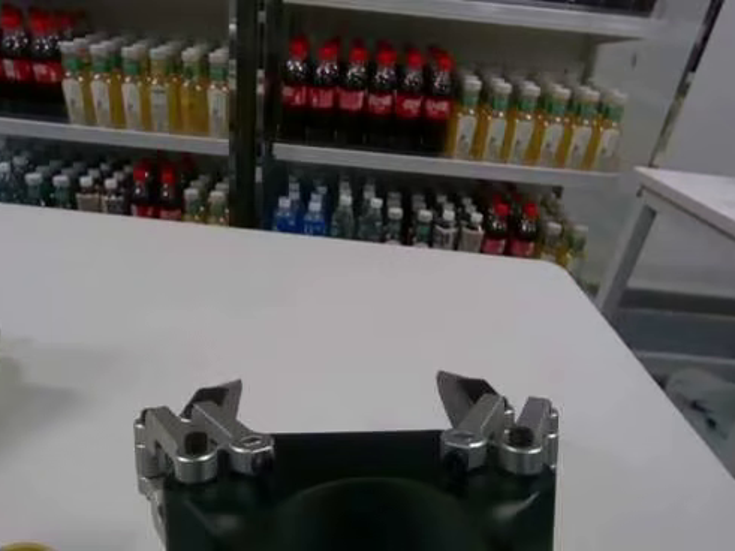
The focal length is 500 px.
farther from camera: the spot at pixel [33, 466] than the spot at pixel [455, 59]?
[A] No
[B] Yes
A
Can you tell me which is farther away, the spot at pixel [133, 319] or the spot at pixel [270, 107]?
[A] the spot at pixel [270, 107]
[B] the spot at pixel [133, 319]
A
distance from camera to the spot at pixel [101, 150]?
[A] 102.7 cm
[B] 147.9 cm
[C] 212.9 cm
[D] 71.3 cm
B
